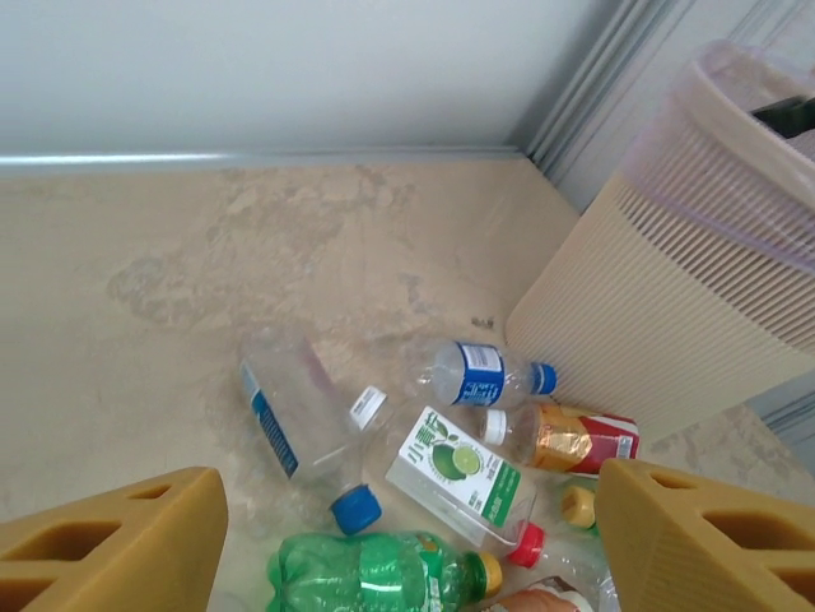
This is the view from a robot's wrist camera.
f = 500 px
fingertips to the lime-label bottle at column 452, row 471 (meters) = 0.295
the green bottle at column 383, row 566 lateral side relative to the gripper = left
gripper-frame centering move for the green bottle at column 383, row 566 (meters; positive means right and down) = [-0.013, 0.199]
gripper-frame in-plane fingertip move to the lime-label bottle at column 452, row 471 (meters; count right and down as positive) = [0.035, 0.204]
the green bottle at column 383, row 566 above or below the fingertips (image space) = below
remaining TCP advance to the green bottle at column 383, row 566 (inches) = 5.0
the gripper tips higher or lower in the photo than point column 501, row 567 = higher
